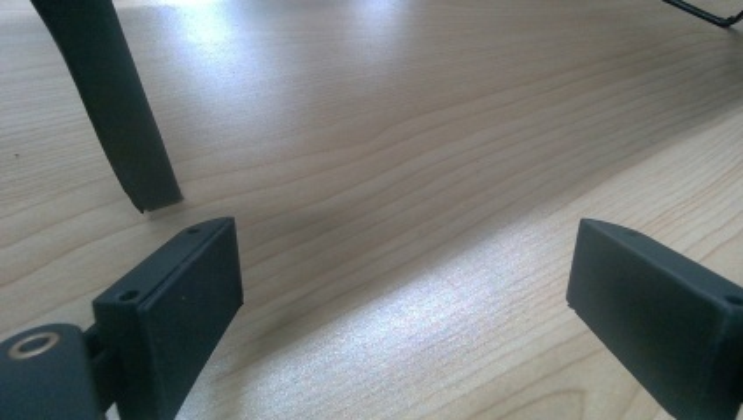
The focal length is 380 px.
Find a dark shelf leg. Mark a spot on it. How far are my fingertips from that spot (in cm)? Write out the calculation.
Where the fingertips would meet: at (403, 235), depth ~ 11.4 cm
Dark shelf leg: at (118, 112), depth ~ 9.9 cm
Ahead = object depth - fingertip depth = 9.9 - 11.4 = -1.5 cm
Right of the fingertips ~ -7.6 cm
Down from the fingertips ~ -3.3 cm
Distance = sqrt(ahead**2 + right**2 + down**2) = sqrt((-1.5)**2 + (-7.6)**2 + (-3.3)**2) = 8.4 cm
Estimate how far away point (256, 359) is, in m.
0.108
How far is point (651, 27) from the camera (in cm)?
30.4
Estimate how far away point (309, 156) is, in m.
0.162
